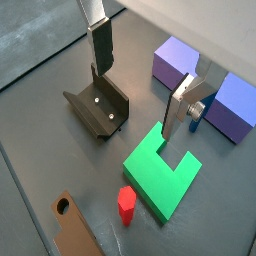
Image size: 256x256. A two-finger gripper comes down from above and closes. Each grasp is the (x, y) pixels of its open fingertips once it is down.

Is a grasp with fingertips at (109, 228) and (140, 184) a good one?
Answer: Yes

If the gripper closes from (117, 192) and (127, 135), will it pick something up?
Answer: No

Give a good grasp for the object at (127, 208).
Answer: [[111, 205], [142, 207]]

